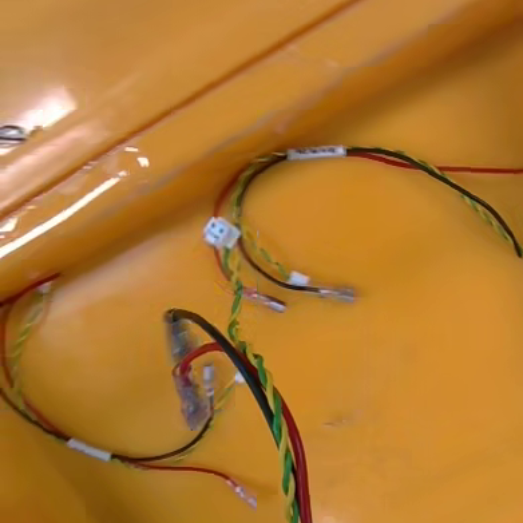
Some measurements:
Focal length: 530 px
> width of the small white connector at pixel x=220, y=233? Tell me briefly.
Looks like 0.6 in.
